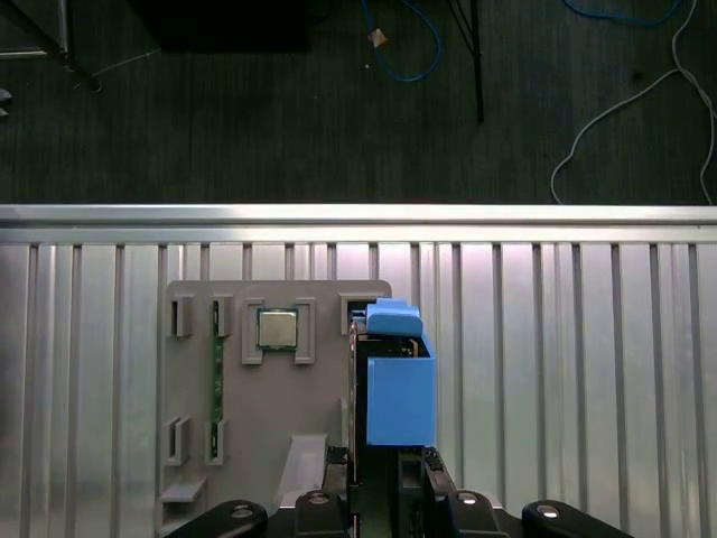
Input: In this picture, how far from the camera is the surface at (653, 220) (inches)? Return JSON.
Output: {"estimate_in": 17.0}
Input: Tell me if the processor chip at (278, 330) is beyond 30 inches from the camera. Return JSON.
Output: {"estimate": false}
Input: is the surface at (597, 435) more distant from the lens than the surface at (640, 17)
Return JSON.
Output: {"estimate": false}
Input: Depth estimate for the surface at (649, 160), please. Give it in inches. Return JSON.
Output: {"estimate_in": 50.9}
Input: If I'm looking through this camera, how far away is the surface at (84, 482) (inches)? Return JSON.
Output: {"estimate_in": 15.6}
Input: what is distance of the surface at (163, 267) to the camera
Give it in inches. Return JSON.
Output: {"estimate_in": 16.2}
